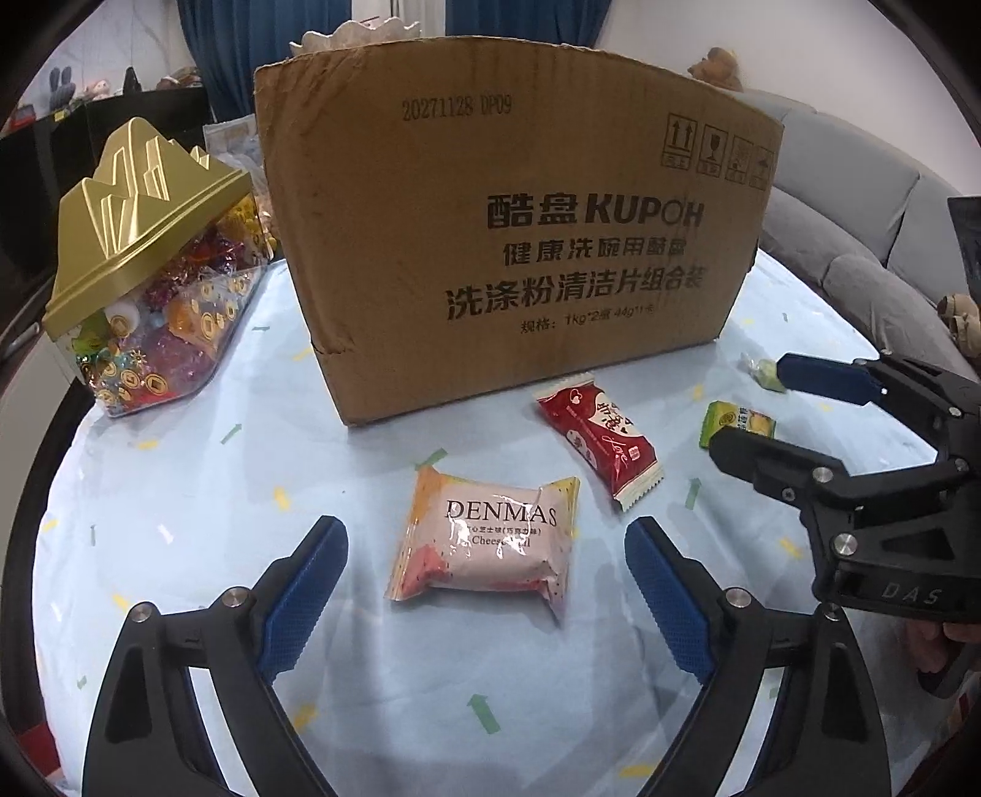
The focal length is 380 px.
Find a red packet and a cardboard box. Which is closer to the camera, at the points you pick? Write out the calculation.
Red packet: pixel (577, 408), depth ≈ 15.3 cm
Cardboard box: pixel (492, 214), depth ≈ 11.2 cm
Comparison: 11.2 < 15.3
Answer: cardboard box
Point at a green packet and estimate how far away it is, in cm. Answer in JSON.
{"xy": [723, 413], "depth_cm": 16.1}
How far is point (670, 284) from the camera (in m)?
0.160
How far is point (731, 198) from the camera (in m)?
0.128
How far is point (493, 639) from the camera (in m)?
0.108
